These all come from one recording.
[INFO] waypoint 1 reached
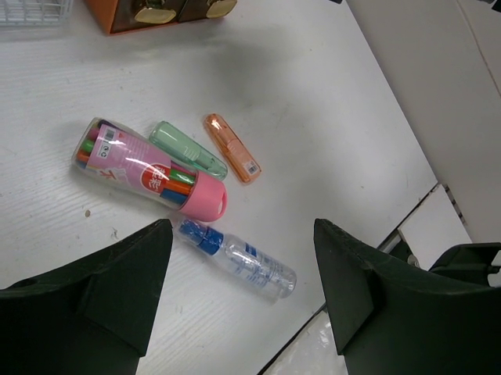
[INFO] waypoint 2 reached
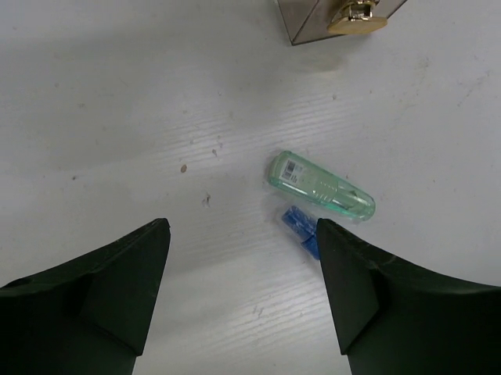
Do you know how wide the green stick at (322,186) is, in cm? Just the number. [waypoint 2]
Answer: 3
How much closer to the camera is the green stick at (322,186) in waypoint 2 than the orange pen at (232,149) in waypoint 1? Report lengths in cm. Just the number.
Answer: 11
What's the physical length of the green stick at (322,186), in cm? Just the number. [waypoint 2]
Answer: 9
